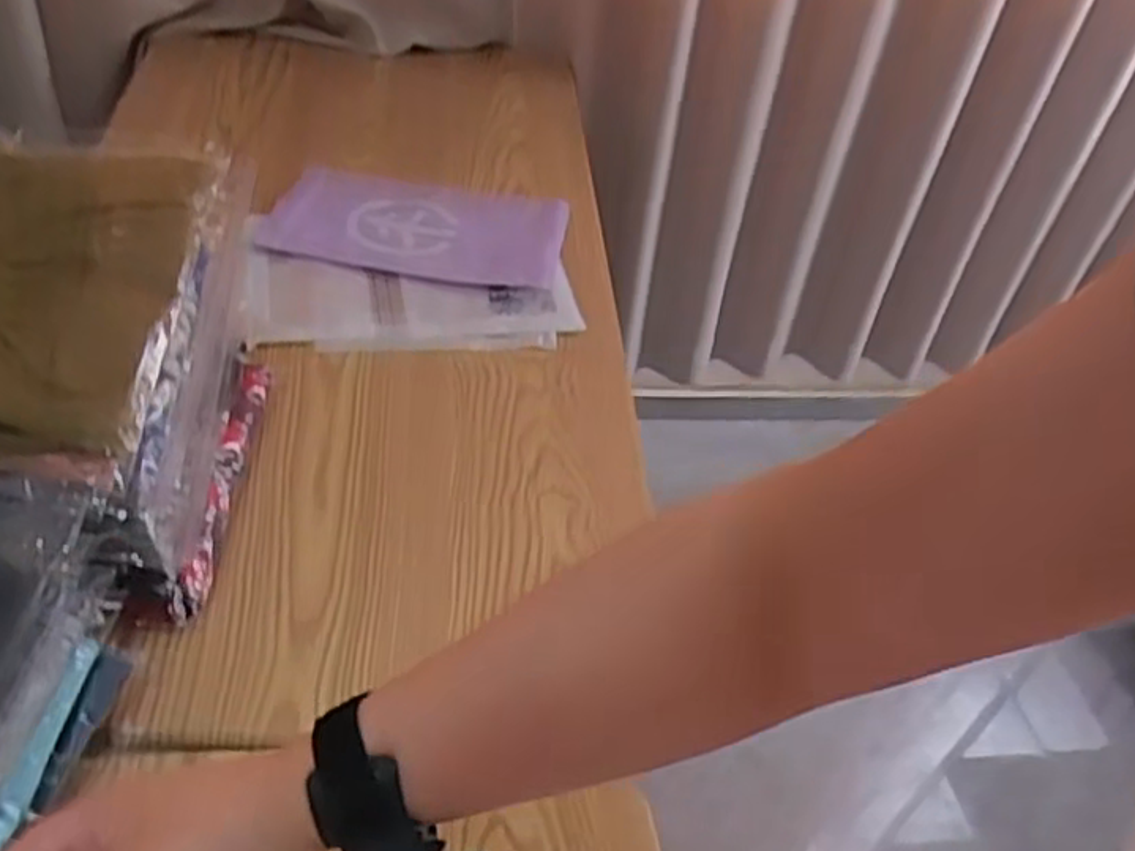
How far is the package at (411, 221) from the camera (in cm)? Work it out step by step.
Edge pixels: (265, 215), (562, 253)
Physical size ≈ 32.7 cm
Apparent size = sqrt((562 - 265)^2 + (253 - 215)^2) = 299 px
Focal length ≈ 990 px
Depth = focal length * physical size / apparent size = 990 * 32.7 / 299 = 108.3 cm
